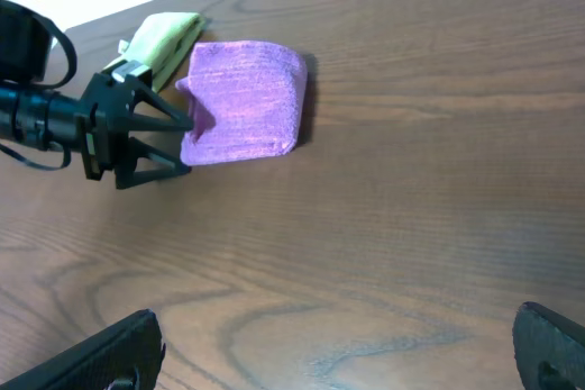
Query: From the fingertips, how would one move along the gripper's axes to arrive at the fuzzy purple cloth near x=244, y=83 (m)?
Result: 0.092 to the left / 0.024 up / 0.328 forward
